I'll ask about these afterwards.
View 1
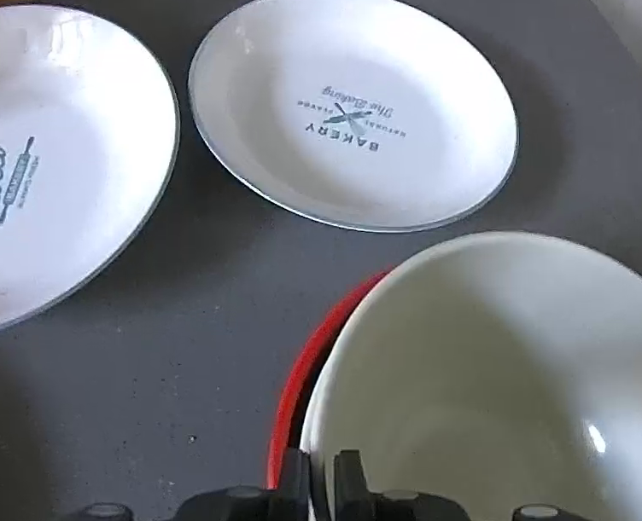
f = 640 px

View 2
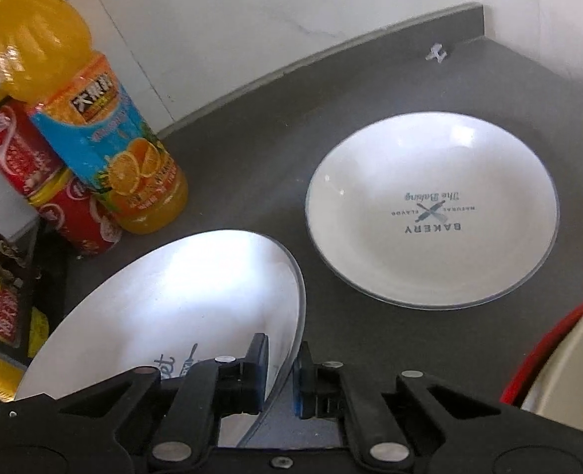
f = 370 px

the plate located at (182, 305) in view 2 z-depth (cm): 20.3
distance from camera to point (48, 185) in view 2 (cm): 28.1
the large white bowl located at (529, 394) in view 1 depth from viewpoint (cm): 21.5
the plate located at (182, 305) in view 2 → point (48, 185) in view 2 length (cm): 19.6
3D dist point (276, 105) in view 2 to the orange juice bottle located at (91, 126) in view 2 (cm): 19.7
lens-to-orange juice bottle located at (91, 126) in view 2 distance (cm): 24.3
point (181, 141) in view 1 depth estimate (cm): 32.4
